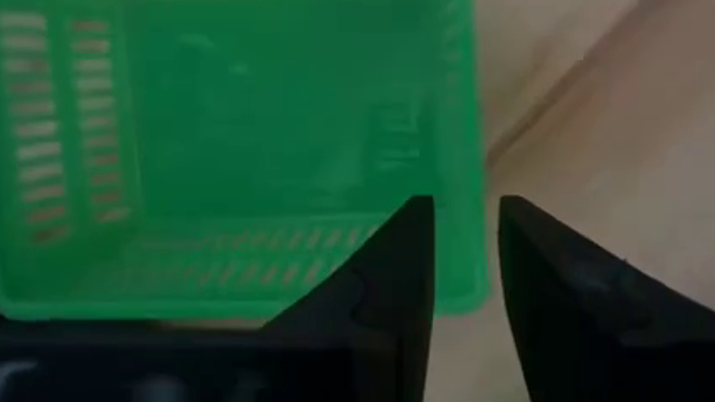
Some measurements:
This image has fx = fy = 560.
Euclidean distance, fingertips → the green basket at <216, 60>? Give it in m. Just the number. 0.14
